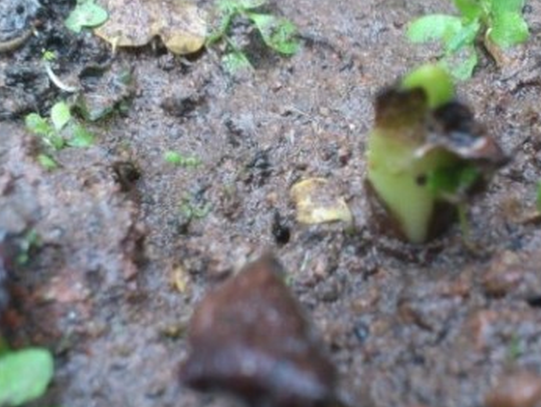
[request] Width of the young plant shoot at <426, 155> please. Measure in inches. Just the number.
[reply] 0.7
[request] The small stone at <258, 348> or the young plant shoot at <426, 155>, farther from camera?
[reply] young plant shoot
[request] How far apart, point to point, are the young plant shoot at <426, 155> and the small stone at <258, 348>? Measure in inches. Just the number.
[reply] 1.5
